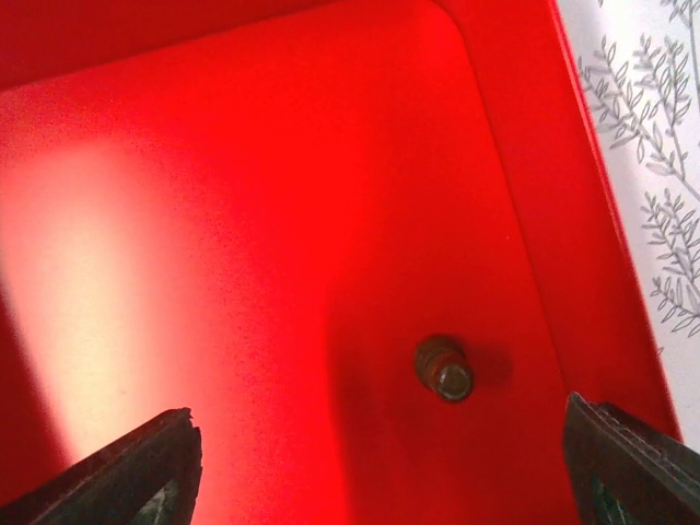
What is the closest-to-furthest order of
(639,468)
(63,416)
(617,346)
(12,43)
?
1. (639,468)
2. (617,346)
3. (12,43)
4. (63,416)

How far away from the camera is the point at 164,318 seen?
0.470ft

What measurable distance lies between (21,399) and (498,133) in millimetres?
161

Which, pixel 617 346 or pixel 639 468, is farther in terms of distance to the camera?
pixel 617 346

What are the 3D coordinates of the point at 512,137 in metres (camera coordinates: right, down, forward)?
(0.045, -0.034, 0.126)

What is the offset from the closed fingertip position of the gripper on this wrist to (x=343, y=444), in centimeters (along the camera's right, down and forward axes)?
(-1.0, 2.0, 4.7)

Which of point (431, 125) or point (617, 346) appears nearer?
point (617, 346)

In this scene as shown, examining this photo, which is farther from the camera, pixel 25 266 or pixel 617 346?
pixel 25 266

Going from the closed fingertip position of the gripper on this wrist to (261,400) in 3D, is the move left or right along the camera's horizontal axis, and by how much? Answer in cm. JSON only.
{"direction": "left", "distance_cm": 3.5}

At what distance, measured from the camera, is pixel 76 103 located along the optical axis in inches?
5.65

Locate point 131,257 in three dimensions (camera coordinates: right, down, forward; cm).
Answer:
(-6.4, -0.1, 14.3)

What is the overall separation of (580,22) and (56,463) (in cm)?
21.1

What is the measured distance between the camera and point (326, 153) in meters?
0.14

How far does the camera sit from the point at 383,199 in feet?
0.47

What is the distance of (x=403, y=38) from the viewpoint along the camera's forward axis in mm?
143

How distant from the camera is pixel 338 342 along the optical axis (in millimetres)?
142

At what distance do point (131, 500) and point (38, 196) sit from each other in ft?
0.35

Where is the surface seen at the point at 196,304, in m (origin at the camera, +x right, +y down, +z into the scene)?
(-0.045, 0.013, 0.143)

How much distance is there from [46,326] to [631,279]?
15.6 cm

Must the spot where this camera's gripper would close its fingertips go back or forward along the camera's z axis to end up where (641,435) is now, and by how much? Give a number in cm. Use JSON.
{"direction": "back", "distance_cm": 2.3}

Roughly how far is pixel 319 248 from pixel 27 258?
0.281 feet

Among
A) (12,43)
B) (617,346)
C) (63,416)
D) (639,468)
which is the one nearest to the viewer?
(639,468)

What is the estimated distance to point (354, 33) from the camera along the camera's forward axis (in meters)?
0.14

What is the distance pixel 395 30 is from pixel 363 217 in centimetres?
5.8

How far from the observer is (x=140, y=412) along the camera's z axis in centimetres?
14.3

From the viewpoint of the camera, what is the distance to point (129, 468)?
0.07m

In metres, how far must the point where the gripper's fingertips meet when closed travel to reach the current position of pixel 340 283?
0.06
